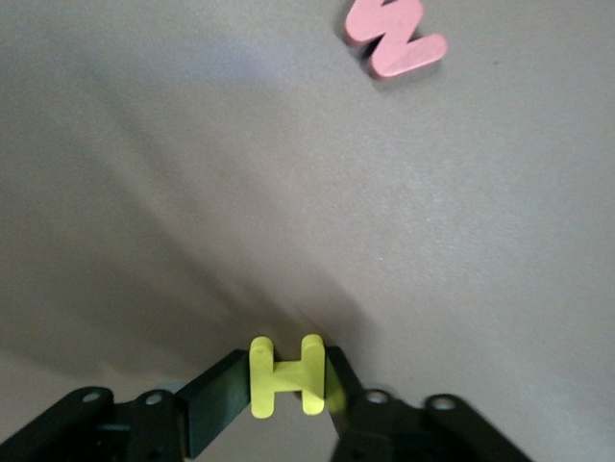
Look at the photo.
> Report the depth value at point (353,294). Give it in m.
0.143 metres
> Tell me how far into the scene point (316,426) sits, measured from the camera. Give it in m.
0.155 metres
> Taking depth into account, what's the distance between point (521,278) and point (93,190) (m)?
0.164 metres
> Now find how far point (216,242) is from point (353,294). Give it in m.
0.055 metres
> how far away is point (93,190) from the camera in this shot
Give it in m.
0.128 metres
